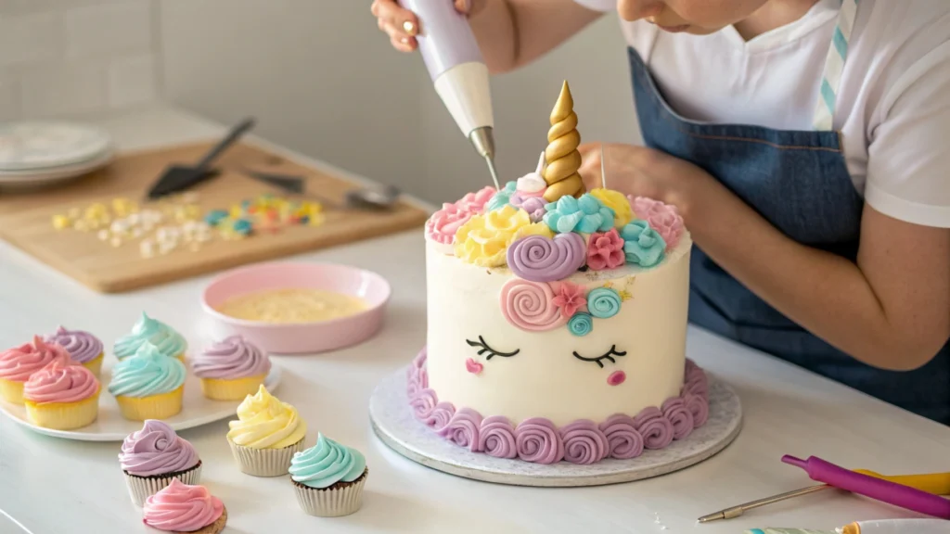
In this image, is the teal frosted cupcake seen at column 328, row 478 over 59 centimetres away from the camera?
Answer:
Yes
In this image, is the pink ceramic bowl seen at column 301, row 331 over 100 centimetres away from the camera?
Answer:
Yes
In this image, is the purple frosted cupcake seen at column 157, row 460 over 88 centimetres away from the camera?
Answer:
Yes
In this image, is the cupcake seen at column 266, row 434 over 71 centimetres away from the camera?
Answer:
Yes
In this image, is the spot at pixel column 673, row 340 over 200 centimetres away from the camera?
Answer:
No
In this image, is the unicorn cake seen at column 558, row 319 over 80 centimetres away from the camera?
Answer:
Yes
